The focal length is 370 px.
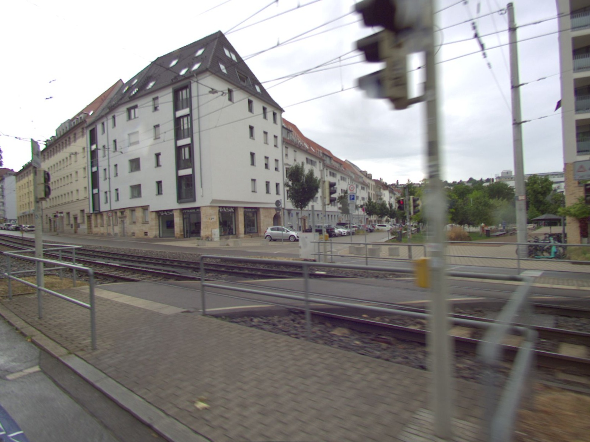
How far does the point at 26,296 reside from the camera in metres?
7.42

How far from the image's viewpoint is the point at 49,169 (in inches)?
2715

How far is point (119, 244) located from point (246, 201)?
1431 cm

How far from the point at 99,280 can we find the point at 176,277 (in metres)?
2.26

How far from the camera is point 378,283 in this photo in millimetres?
10064

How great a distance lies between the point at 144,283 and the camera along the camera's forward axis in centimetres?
1070

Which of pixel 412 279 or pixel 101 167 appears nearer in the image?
pixel 412 279

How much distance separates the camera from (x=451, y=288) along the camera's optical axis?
925 centimetres

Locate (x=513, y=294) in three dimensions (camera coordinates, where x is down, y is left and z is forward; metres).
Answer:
(1.60, -4.86, 8.46)

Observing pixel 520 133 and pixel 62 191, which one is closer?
pixel 520 133

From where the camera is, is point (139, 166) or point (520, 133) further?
point (139, 166)

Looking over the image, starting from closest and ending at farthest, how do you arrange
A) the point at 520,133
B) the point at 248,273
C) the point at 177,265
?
1. the point at 248,273
2. the point at 177,265
3. the point at 520,133

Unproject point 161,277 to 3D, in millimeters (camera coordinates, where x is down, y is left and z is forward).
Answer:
(1713, 4135, 11158)

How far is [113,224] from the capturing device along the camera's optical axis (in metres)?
47.3

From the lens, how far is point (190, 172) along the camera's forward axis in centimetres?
3733

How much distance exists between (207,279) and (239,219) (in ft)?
96.5

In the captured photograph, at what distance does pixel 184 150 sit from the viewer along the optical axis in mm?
38199

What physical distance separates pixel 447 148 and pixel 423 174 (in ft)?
0.68

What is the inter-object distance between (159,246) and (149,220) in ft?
29.6

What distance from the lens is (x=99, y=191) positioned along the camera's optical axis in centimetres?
4997

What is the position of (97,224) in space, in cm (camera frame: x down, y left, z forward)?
(46, 2833, 5141)

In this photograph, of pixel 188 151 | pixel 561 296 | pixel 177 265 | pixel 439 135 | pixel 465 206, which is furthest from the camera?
pixel 465 206

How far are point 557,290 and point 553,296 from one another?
1.06m
